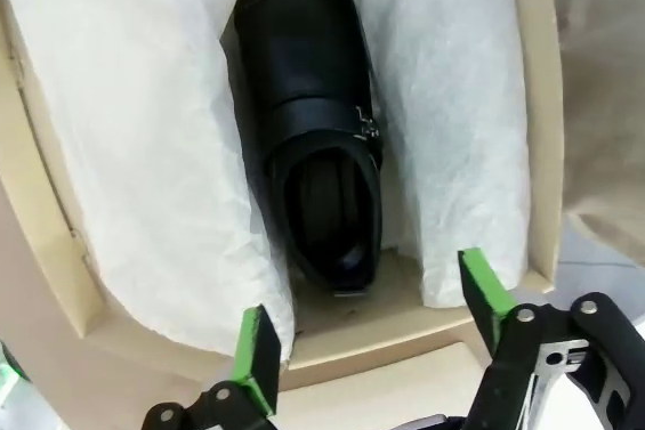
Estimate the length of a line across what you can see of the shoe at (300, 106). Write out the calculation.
Actual span ≈ 7.1 cm
Edge pixels: (254, 115), (369, 93)
Span in pixels = √((369 − 254)² + (115 − 93)²) = 117 px
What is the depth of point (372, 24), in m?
0.226
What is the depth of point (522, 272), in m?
0.282
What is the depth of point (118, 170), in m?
0.254
